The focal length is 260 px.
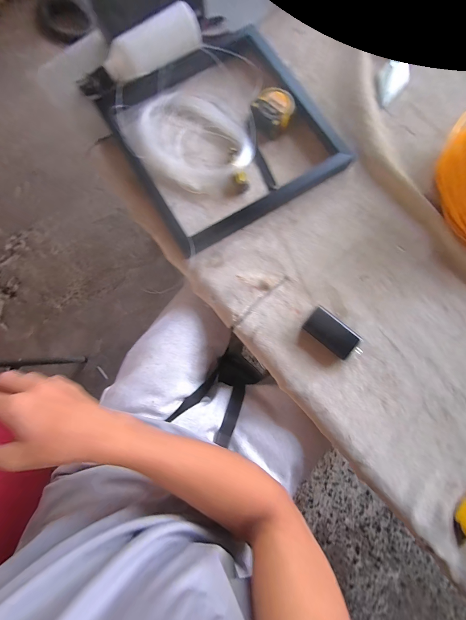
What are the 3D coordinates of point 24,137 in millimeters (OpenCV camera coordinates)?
(-1090, -907, 1373)

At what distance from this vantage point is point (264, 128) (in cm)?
46.4

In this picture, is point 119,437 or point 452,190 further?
point 452,190

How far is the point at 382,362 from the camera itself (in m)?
0.41

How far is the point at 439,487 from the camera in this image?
380 millimetres

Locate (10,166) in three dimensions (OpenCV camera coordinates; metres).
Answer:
(-1.140, -0.737, 1.349)

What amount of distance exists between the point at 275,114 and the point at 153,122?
8.68 inches

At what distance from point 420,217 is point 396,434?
0.35 meters

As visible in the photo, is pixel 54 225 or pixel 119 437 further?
pixel 54 225

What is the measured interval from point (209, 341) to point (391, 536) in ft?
3.87

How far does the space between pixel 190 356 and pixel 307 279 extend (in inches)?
9.29

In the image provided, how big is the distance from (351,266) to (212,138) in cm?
34.4

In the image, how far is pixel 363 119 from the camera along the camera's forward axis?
1.520 ft

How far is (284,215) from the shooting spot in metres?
0.45

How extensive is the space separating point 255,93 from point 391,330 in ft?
1.54

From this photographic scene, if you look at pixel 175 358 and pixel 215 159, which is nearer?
pixel 175 358

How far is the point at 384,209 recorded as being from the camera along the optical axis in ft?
1.45

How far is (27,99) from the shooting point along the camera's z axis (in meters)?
1.36

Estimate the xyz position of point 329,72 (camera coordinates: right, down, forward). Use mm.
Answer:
(186, -458, 489)

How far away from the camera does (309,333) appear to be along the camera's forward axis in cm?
41.8

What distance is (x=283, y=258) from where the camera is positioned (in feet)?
1.46

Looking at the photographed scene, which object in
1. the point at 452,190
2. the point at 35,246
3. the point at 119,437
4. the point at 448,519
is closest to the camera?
the point at 119,437

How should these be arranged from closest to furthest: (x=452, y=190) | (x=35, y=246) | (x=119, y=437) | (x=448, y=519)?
1. (x=119, y=437)
2. (x=448, y=519)
3. (x=452, y=190)
4. (x=35, y=246)
